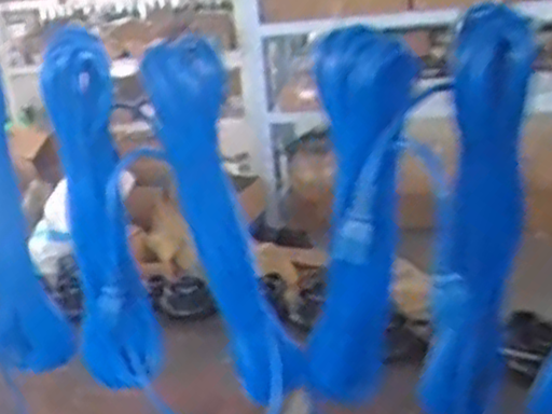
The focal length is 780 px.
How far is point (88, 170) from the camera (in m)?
0.72
